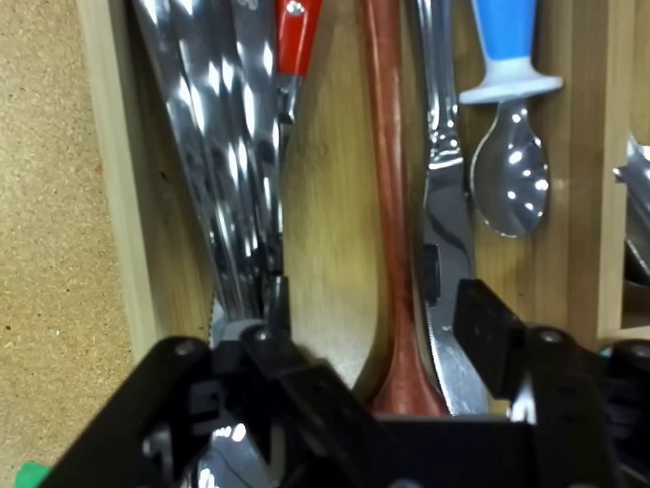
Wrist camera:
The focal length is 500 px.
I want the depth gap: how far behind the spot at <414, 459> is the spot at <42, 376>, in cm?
20.5 cm
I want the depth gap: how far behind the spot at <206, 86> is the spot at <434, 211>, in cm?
2.5 cm
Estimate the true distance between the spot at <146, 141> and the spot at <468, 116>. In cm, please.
10.4 cm
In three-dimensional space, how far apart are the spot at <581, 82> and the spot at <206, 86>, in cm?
11.2 cm
